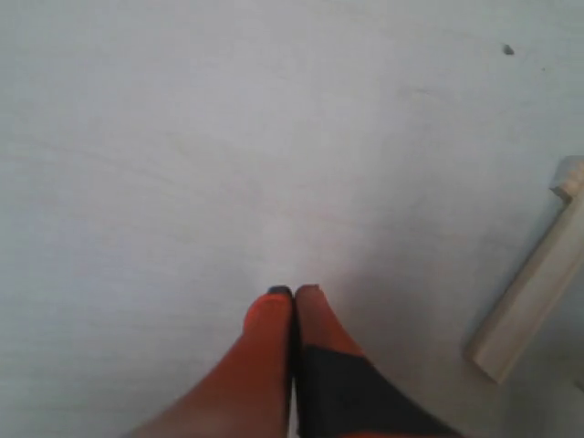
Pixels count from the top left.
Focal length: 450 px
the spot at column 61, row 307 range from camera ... 0.13 meters
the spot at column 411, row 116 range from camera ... 0.18 meters
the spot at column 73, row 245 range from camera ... 0.14 meters
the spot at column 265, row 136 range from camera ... 0.16 meters
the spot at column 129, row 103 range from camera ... 0.14 meters
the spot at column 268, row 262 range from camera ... 0.16 meters
